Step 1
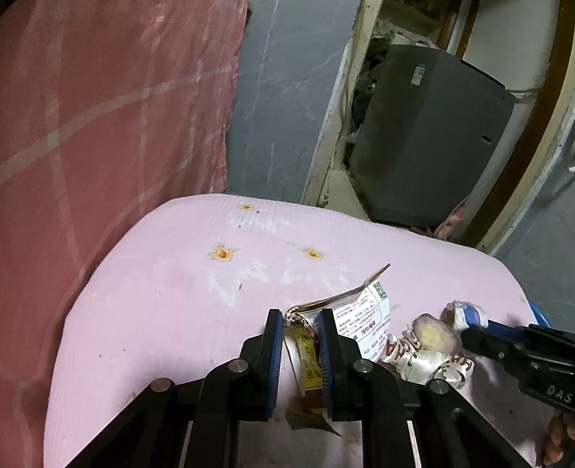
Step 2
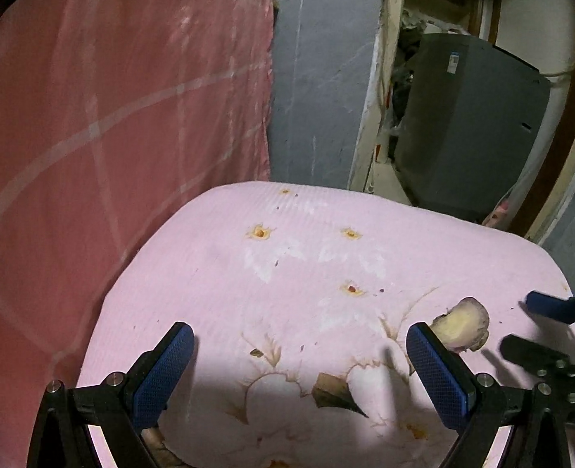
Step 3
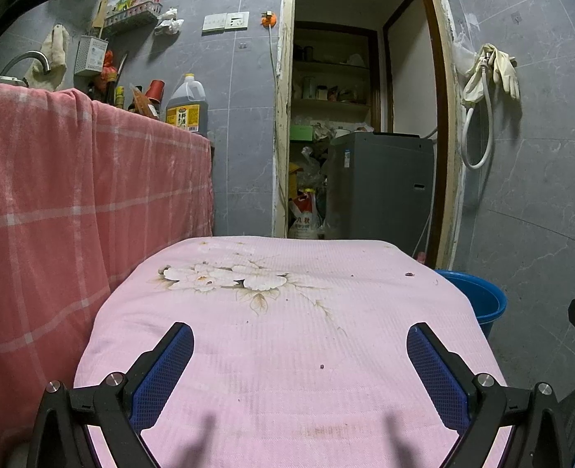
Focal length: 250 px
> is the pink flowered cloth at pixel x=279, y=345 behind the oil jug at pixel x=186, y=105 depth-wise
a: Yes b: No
b
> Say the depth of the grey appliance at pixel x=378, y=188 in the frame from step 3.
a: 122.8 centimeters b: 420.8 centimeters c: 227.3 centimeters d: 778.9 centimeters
a
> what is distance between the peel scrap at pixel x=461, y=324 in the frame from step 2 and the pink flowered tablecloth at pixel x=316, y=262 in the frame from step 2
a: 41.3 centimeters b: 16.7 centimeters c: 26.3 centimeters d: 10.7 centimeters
d
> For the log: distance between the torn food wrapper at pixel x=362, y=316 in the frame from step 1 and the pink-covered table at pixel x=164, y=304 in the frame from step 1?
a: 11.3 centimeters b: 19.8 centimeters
a
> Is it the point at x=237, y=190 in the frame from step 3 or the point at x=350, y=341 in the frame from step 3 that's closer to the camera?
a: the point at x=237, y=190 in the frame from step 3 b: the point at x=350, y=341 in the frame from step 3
b
